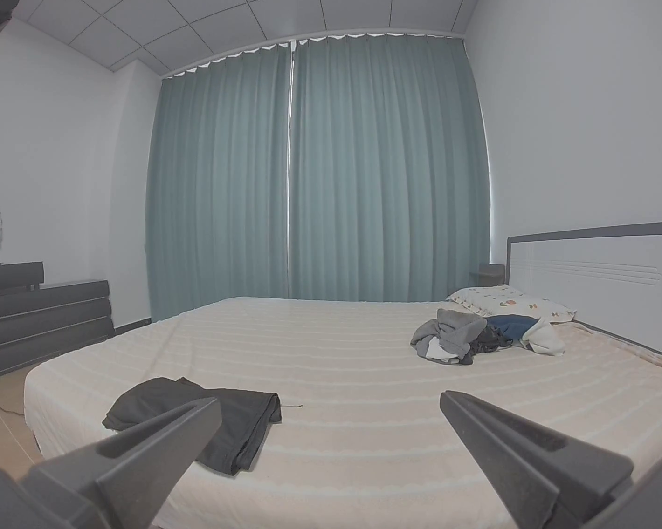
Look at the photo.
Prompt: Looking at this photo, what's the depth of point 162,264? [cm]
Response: Close to 218.2 cm.

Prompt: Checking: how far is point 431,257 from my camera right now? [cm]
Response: It's about 186.4 cm away.

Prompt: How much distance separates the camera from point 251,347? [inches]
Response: 30.2 in or so.

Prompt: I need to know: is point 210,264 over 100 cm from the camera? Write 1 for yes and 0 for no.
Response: 1

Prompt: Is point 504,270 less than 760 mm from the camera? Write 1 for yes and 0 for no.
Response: 0

